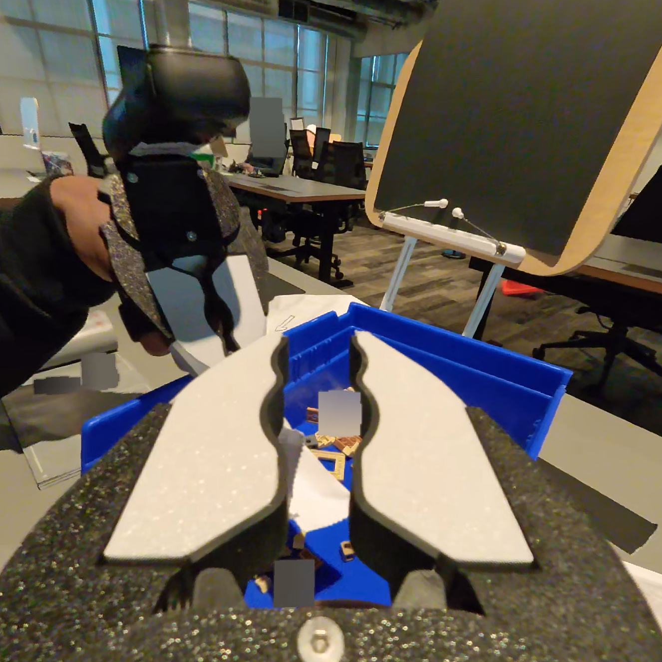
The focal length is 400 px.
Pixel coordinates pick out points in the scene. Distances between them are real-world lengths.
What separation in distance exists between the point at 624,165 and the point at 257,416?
16.34 inches

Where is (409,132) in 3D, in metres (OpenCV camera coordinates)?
(0.101, -0.257, 0.561)

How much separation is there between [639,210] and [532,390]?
2.481 meters

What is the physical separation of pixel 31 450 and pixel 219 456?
35.6 centimetres

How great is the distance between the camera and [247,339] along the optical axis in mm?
242

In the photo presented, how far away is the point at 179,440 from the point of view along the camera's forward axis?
81 mm

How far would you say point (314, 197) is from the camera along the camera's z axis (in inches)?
104.01

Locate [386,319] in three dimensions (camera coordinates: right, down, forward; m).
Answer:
(0.054, -0.008, 0.408)

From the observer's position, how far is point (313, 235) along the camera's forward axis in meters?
3.242

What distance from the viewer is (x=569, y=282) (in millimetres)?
1651

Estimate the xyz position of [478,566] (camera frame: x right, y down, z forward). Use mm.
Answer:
(23, 37, 60)

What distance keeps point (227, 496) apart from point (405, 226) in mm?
512

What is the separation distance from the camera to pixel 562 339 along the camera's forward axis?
2.591m

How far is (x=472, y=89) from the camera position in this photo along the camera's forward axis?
493mm

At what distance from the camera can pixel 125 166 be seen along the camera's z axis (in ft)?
0.742

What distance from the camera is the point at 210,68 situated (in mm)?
172
